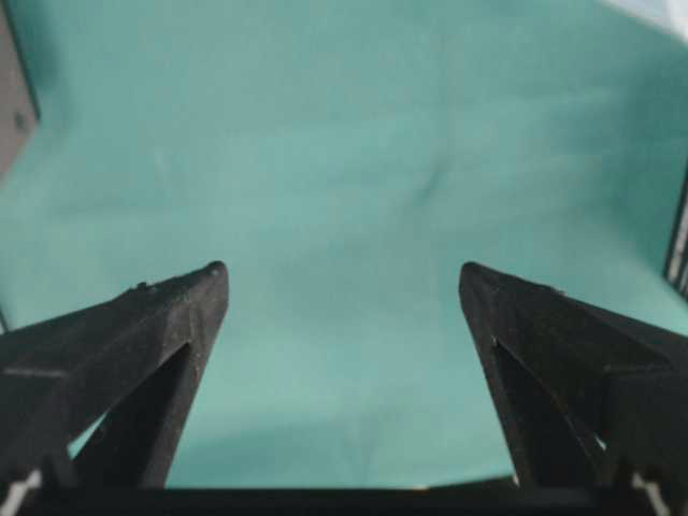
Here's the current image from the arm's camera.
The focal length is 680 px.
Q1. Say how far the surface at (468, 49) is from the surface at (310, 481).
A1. 286 mm

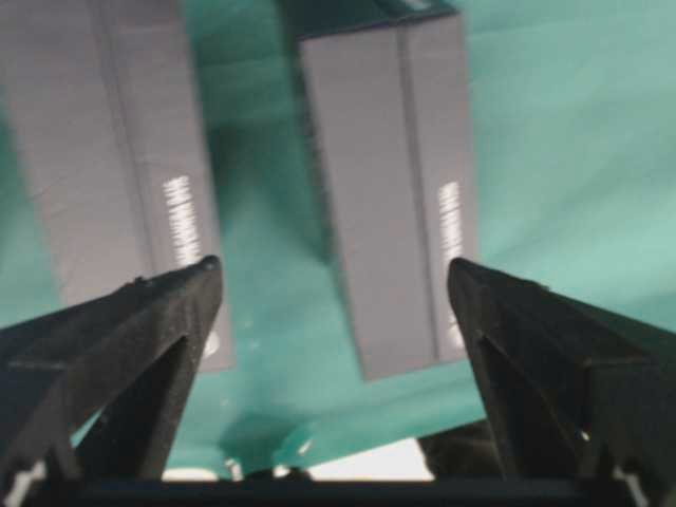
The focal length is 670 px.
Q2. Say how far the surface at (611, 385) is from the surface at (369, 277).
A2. 160 mm

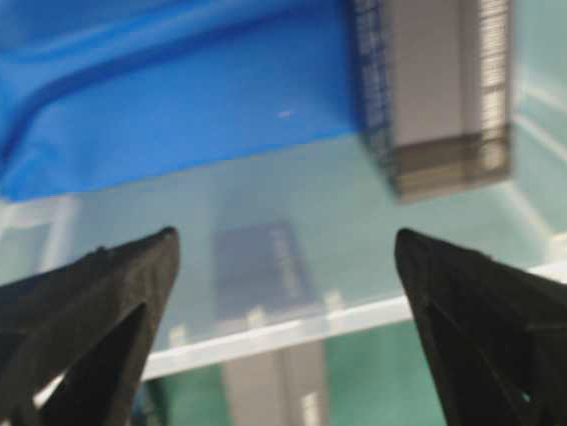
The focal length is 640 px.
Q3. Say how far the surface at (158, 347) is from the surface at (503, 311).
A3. 166 mm

